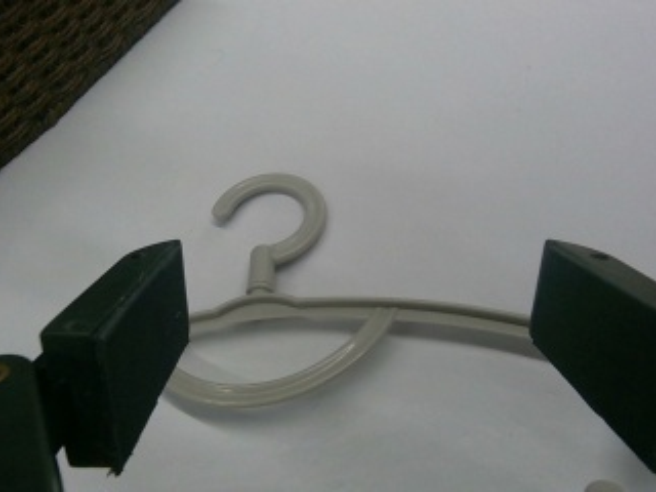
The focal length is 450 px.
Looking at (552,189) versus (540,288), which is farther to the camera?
(552,189)

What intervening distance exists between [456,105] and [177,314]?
0.234 m

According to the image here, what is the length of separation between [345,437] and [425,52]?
0.825 ft

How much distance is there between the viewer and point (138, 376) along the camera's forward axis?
7.6 cm

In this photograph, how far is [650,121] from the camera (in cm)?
24.4

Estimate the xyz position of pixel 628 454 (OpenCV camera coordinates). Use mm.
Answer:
(110, 76, 165)

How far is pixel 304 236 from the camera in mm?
239

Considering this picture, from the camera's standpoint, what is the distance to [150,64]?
0.357 meters

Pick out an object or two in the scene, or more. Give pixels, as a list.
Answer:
- hanger (263, 269)

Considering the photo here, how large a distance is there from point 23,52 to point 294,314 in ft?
0.896

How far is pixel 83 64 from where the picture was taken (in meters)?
0.340

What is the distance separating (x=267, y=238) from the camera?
0.803 ft

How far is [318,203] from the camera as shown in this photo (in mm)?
250

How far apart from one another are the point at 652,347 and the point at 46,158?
360mm

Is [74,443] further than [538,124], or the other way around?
[538,124]

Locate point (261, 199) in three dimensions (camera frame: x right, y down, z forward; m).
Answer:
(-0.039, -0.027, 0.260)

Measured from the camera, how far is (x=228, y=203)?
259 mm

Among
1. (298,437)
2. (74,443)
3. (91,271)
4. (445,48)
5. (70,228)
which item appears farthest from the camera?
(445,48)
